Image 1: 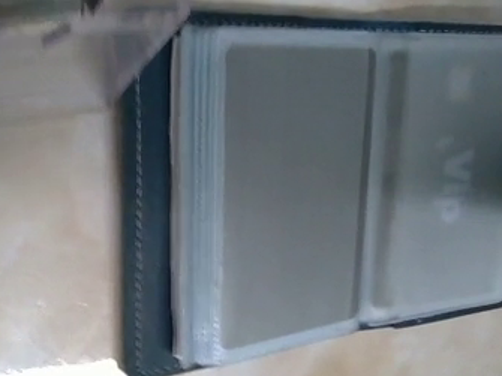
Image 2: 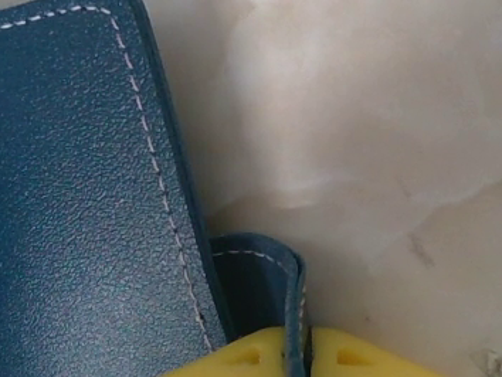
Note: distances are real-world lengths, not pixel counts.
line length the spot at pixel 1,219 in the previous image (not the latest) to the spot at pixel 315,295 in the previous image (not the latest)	9.9 cm
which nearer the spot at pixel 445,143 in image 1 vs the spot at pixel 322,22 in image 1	the spot at pixel 322,22 in image 1
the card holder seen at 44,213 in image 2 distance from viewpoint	9.2 cm
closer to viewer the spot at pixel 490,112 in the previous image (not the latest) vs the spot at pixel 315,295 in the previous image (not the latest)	the spot at pixel 315,295 in the previous image (not the latest)
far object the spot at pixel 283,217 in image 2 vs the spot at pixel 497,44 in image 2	the spot at pixel 283,217 in image 2
